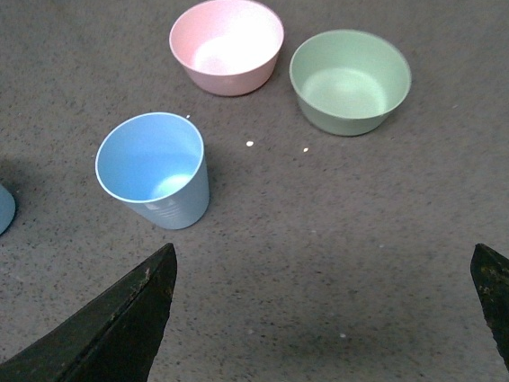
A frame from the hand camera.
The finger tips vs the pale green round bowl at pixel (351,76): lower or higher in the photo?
lower
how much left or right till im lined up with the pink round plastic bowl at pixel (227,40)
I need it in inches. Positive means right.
-3.2
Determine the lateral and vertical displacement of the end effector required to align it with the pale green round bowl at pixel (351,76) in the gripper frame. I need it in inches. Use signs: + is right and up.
[+2.4, -1.5]
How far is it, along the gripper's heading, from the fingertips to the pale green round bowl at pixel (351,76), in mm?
325
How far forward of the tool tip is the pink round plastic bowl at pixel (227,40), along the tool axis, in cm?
37.1
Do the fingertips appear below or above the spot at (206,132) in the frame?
below
